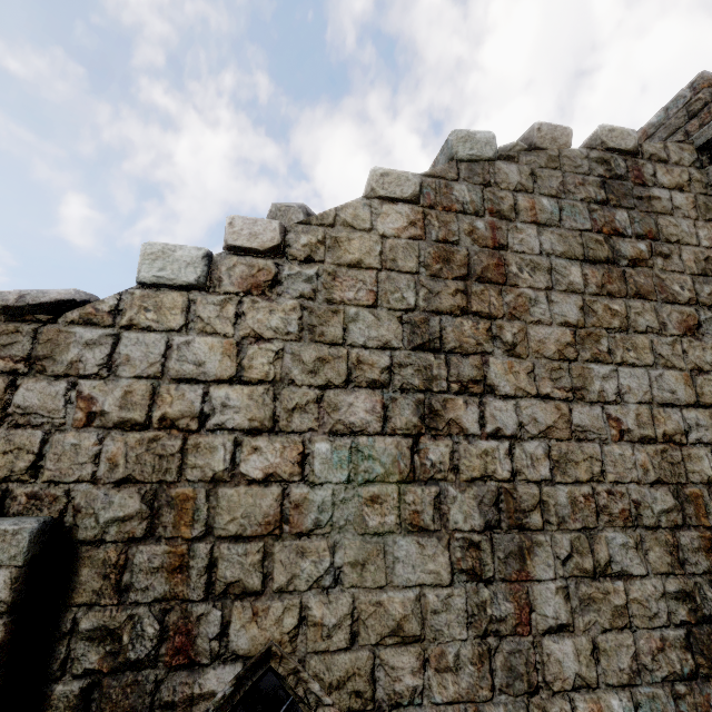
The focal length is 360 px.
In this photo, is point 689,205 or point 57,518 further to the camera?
point 689,205

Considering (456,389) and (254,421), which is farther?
(456,389)

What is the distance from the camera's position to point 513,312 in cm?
443

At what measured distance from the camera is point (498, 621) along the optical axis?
3.48 metres

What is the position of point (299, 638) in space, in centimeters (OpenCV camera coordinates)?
(-50, 249, 314)

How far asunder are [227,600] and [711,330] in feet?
22.2

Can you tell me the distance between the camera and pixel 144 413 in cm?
332

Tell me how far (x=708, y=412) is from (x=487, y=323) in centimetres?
316

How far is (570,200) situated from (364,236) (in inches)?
123

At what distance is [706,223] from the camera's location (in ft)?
17.7

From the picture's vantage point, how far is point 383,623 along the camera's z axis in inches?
130

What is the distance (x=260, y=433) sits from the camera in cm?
349

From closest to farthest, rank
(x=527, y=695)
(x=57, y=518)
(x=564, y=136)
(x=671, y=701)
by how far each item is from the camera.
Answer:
(x=57, y=518)
(x=527, y=695)
(x=671, y=701)
(x=564, y=136)

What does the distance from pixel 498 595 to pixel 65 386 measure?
4.60 metres

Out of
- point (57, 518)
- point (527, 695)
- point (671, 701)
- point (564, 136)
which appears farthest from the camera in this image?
point (564, 136)

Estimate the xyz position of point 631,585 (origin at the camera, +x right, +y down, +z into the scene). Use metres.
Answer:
(2.95, 2.46, 3.81)

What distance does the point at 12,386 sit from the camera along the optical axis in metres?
3.15

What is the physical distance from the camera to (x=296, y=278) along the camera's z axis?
3.96 m

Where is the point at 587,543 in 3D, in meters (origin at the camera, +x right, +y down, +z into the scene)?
(2.51, 2.03, 3.85)

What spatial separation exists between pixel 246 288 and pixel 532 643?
4.58m

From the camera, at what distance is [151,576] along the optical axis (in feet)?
9.93

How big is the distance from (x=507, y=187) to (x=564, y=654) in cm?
544

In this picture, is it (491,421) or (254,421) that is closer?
(254,421)
